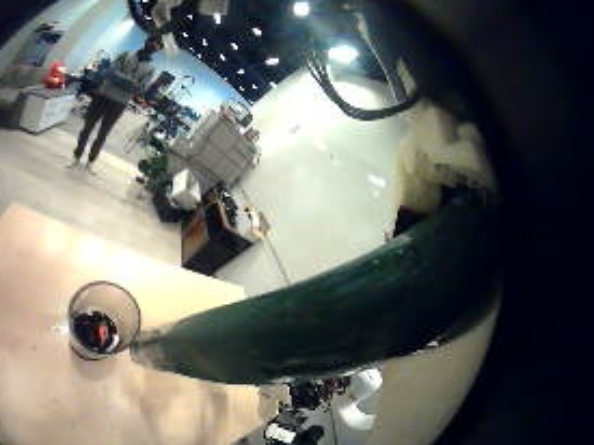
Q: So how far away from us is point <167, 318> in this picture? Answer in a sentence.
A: Seen from the camera, point <167, 318> lies at a depth of 35.0 cm.
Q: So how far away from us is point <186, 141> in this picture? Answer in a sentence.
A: Seen from the camera, point <186, 141> lies at a depth of 161.0 cm.
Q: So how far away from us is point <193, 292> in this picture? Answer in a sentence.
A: Seen from the camera, point <193, 292> lies at a depth of 53.5 cm.
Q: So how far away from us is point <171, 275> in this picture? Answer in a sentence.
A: Seen from the camera, point <171, 275> lies at a depth of 48.2 cm.
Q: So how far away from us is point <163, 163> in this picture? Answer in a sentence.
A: Seen from the camera, point <163, 163> lies at a depth of 123.5 cm.
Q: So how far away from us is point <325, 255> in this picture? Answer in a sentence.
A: Seen from the camera, point <325, 255> lies at a depth of 134.2 cm.
